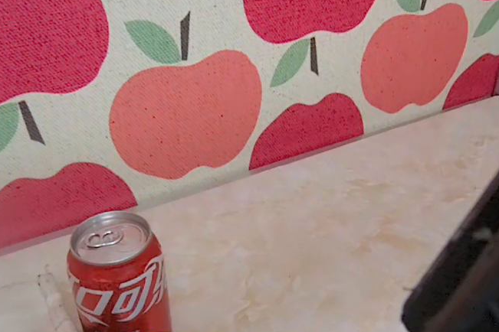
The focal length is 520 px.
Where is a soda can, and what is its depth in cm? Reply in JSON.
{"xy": [113, 261], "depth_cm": 32.9}
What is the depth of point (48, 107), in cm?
51.0
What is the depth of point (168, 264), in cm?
49.8
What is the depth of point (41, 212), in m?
0.556
